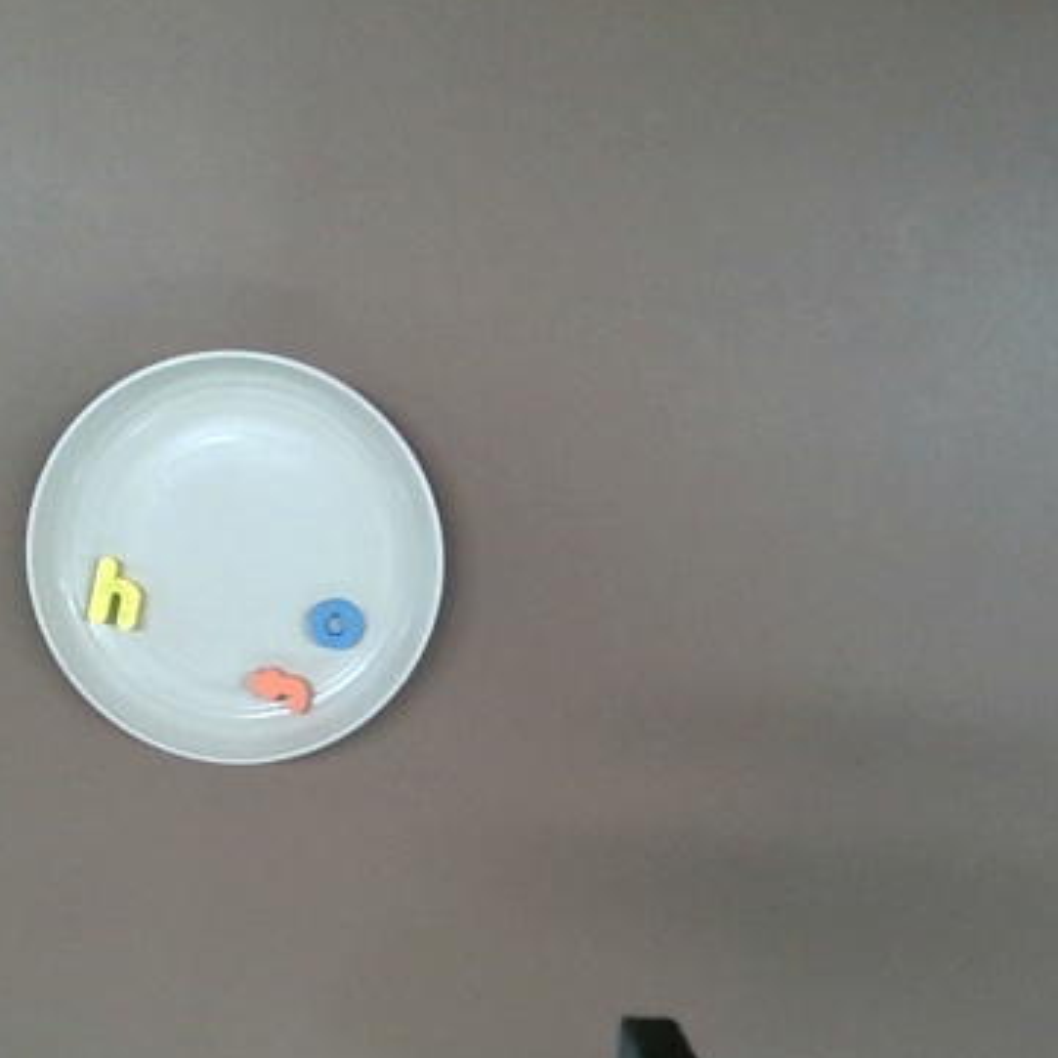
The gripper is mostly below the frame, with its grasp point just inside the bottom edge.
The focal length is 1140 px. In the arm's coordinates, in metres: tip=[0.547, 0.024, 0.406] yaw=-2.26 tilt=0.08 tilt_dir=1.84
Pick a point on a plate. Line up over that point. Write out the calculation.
Plate: at (235, 523)
Going straight down, the gripper lands at: (376, 605)
Offset right in the image ≈ -0.069 m
Offset up in the image ≈ 0.041 m
Image right, in the arm's axes = (cos(yaw), sin(yaw)) = (cos(-2.26), sin(-2.26)) = (-0.636, -0.772)
Image up, in the arm's axes = (-sin(yaw), cos(yaw)) = (0.772, -0.636)
Move = offset right × image right + offset up × image up = -0.069 × (-0.636, -0.772) + 0.041 × (0.772, -0.636) = (0.076, 0.027) m
Goal = tip + move = (0.547, 0.024) + (0.076, 0.027) = (0.623, 0.051) m
Distance to move = √(0.076² + 0.027²) = 0.081 m
Already lined up (within 0.02 m)? 0.081 ≥ 0.02, so no
